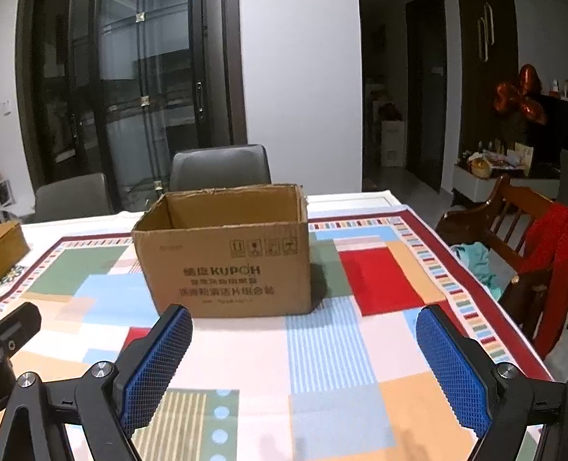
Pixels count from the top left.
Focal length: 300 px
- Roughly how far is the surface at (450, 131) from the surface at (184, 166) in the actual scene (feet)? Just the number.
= 7.7
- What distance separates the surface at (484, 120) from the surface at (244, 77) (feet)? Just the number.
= 6.7
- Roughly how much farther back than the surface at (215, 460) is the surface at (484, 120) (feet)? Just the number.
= 6.0
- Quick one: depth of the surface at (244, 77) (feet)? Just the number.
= 4.3
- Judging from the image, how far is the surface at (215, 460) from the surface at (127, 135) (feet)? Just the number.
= 5.8
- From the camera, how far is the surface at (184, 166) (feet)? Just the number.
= 3.5
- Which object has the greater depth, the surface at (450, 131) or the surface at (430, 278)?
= surface at (450, 131)
